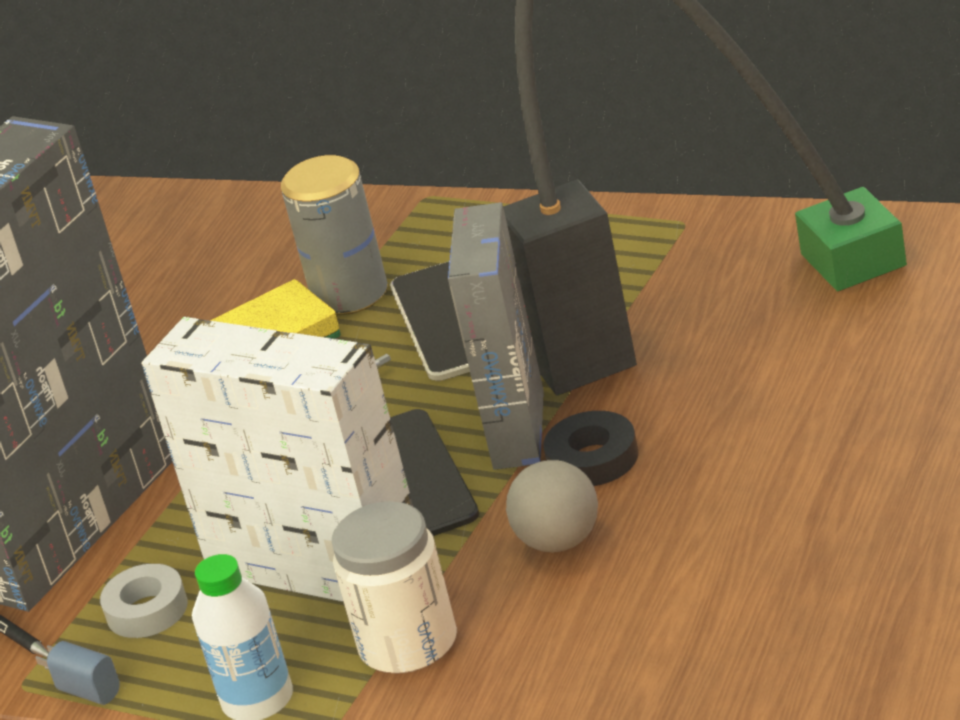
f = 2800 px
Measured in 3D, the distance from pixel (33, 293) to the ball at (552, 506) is 0.4 m.
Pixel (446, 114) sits 4.1 m from the camera.
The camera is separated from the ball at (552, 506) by 2.0 m.
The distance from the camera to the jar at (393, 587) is 1.9 m.
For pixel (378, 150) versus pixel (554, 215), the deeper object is pixel (378, 150).
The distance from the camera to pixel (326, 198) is 2.3 m.
